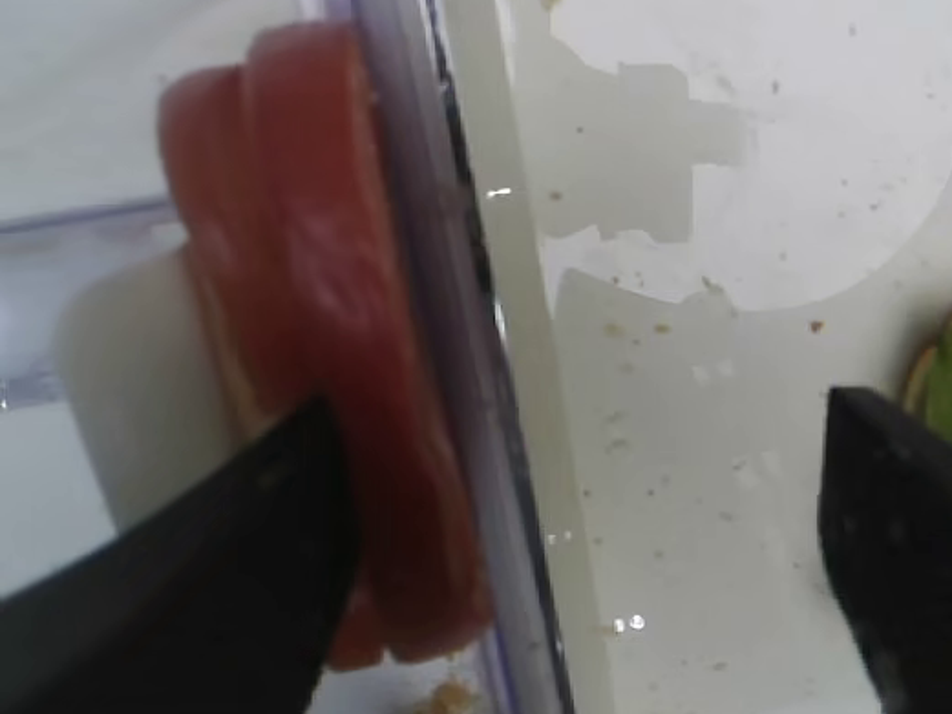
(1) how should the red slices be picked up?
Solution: grip them gently so they don't get squashed or slip apart.
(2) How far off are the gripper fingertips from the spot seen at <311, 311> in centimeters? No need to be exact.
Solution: Around 4 cm to the spot seen at <311, 311>.
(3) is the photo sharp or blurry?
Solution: it's rather blurry, especially around the dark gripper fingers and the things close to the camera.
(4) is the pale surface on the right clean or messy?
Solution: it's messy, with little crumbs and specks scattered over it.
